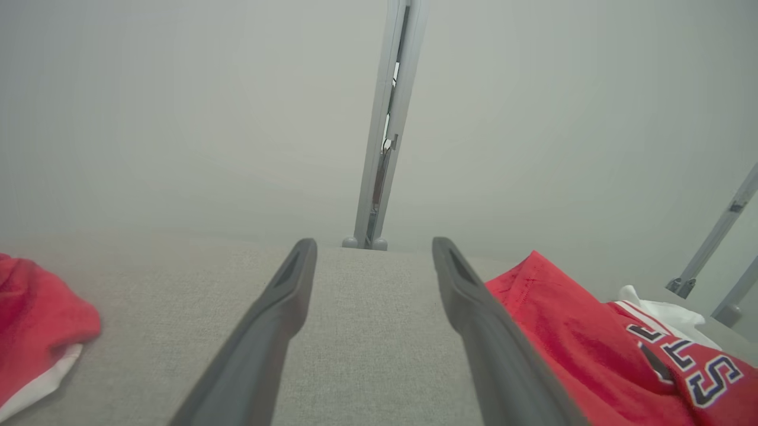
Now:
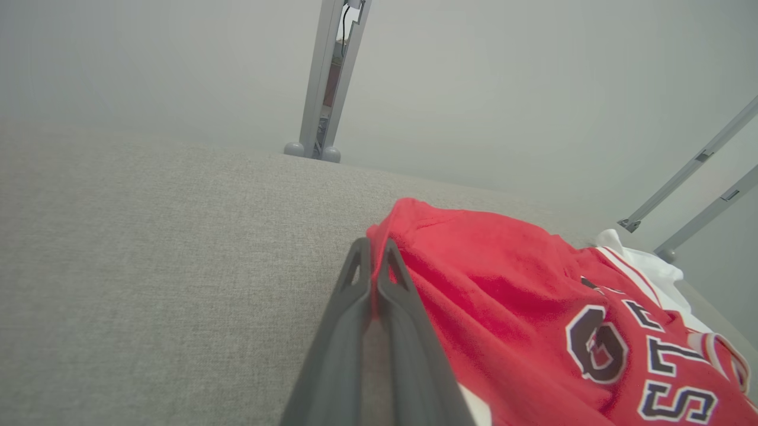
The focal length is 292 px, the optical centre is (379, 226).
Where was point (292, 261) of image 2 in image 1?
[369, 318]
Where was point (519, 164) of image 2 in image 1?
[549, 237]
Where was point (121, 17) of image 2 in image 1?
[234, 164]
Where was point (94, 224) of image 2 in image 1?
[250, 299]
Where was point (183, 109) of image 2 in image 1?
[270, 220]
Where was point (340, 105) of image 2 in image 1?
[385, 205]
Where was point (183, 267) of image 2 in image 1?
[305, 323]
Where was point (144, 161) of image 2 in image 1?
[267, 260]
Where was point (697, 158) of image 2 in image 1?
[731, 210]
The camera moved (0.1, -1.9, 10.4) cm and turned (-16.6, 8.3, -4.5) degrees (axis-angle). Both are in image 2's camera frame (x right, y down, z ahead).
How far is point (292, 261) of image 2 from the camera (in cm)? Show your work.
Same point in image 1: (369, 318)
Lens distortion: small
Without the rotation = (369, 318) rotated by (16.6, -8.3, 4.5) degrees = (324, 229)
Disparity in x = 324 - 292 = 32 px
Pixels from centre = 324 - 379 = -55 px
Depth = (focal length × move right - pixels from centre × move ahead) / disparity = (292 × 0.1 - (-55) × 10.4) / 32 = (29.2 - (-572)) / 32 = 601.2 / 32 = 18.8 cm
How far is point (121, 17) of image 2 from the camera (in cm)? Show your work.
Same point in image 1: (234, 164)
Lens distortion: too large to triangulate
Depth by eye ≈ 38.8 cm
